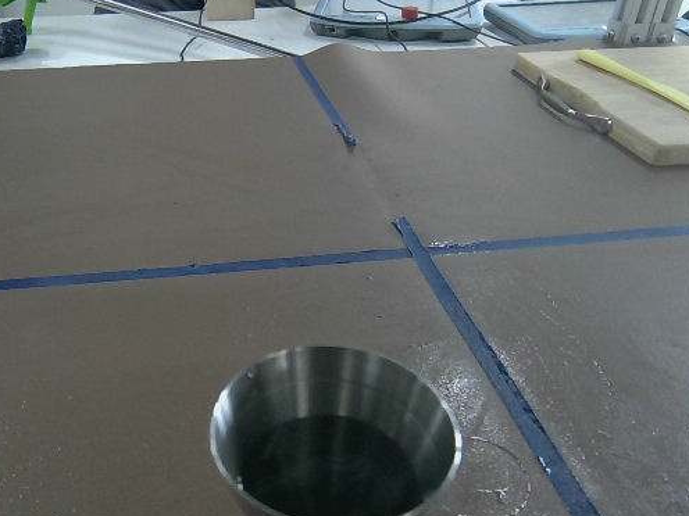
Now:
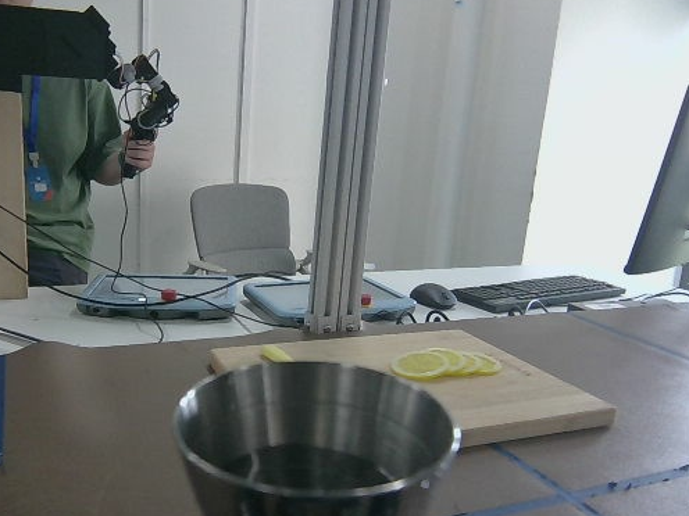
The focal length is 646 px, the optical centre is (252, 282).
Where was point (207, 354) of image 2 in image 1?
[511, 59]
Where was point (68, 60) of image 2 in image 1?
out of view
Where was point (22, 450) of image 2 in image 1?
[368, 133]
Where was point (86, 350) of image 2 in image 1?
[377, 53]
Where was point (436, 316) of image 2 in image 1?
out of view
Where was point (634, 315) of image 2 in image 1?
out of view
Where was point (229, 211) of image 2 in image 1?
out of view
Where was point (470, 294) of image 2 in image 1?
out of view
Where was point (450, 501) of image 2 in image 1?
out of view
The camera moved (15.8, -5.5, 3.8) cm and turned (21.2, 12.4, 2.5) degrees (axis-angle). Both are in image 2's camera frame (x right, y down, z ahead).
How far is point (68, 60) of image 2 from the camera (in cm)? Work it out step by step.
In image 1: out of view, so can't triangulate
Estimated depth: about 121.3 cm
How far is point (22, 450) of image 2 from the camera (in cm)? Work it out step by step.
In image 1: (368, 133)
Lens distortion: small
With the camera's turn undone = (368, 133) rotated by (-21.2, -12.4, -2.5) degrees = (224, 375)
Shift in x = 224 - 22 = 202 px
Pixels from centre = 224 - 252 = -28 px
Depth = (focal length * move right - pixels from centre * move ahead) / shift = (646 * 15.8 - (-28) * 3.8) / 202 = (10206.8 - (-106.4)) / 202 = 10313.2 / 202 = 51.1 cm
